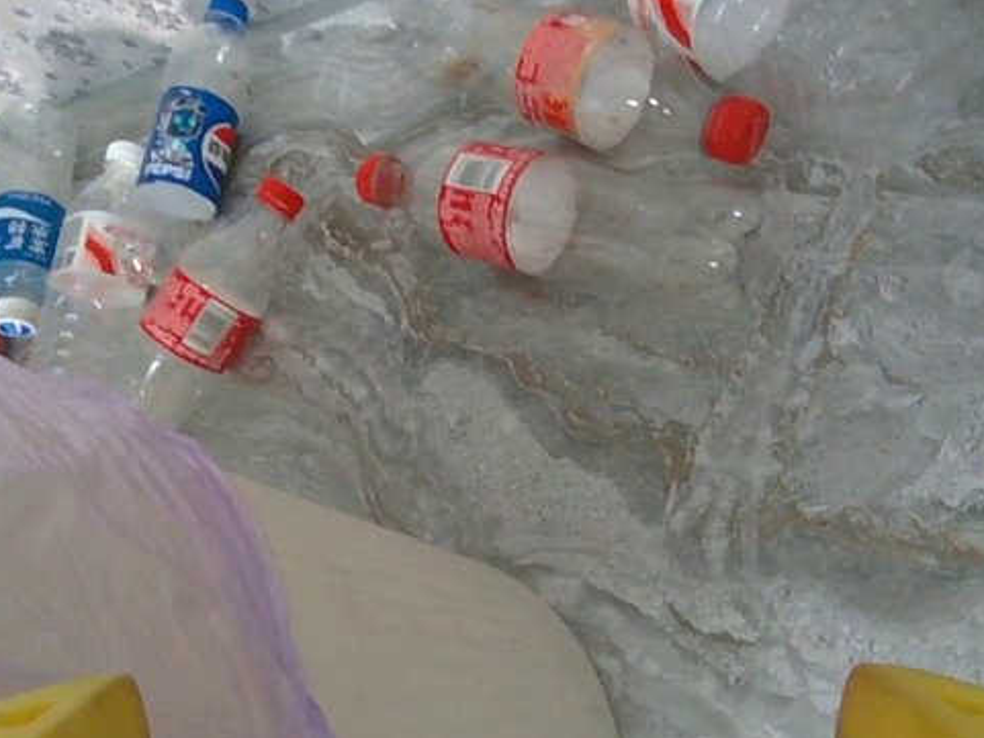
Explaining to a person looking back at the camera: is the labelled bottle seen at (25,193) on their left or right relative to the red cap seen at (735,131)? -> Right
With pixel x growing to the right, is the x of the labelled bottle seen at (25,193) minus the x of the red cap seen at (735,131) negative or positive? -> Negative
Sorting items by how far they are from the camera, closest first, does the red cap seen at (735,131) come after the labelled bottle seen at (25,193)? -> No
